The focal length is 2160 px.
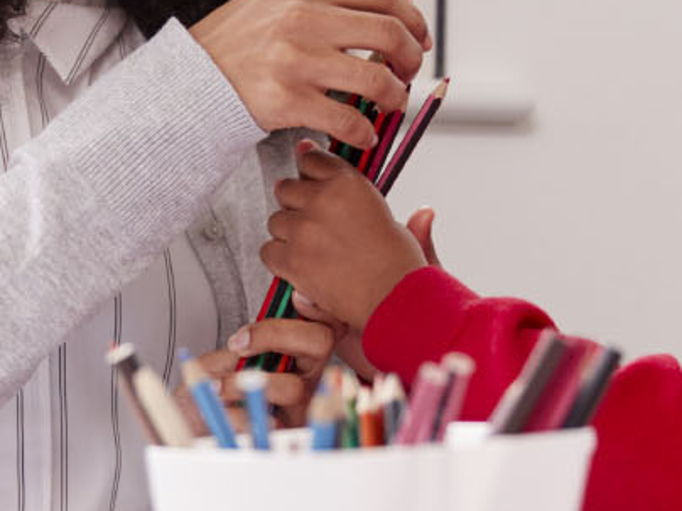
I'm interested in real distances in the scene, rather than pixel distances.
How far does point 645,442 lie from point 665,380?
0.03 meters

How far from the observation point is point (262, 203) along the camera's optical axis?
4.40ft

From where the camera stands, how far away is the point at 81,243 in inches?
39.5

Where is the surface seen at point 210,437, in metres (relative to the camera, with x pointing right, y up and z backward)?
(-0.04, -0.05, -0.62)

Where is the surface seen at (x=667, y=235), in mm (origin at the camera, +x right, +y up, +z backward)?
(263, 17, -1744)

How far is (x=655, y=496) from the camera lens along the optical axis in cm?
90

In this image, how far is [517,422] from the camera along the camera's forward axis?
561mm

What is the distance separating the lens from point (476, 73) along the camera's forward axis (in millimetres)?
1677

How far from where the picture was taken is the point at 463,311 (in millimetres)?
977

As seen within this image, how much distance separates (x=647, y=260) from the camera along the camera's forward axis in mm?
1741

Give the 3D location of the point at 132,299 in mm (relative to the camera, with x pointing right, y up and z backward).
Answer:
(-121, -25, -1254)

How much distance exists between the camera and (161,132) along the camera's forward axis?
39.8 inches

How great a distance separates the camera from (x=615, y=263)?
5.68 ft
